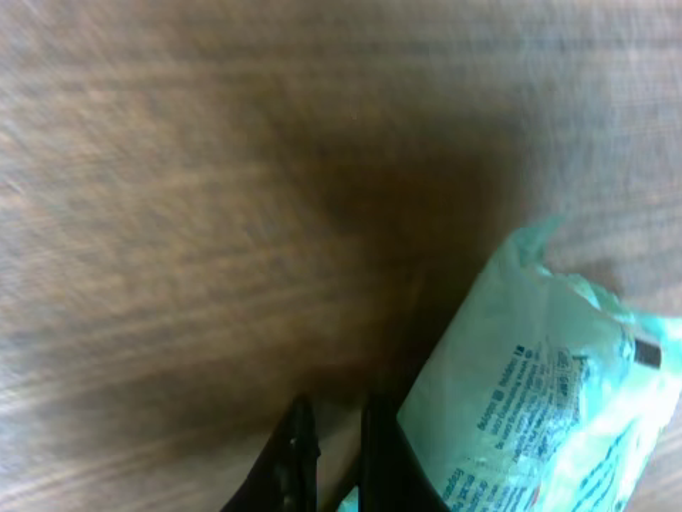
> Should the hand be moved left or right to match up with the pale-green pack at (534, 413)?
right
